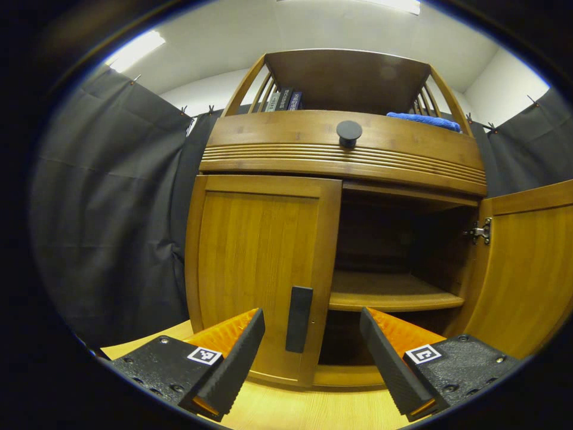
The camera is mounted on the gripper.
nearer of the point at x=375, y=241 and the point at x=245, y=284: The point at x=245, y=284.
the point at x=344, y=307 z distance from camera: 275 mm.
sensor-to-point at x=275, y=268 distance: 297 mm.
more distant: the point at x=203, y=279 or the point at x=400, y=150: The point at x=203, y=279.
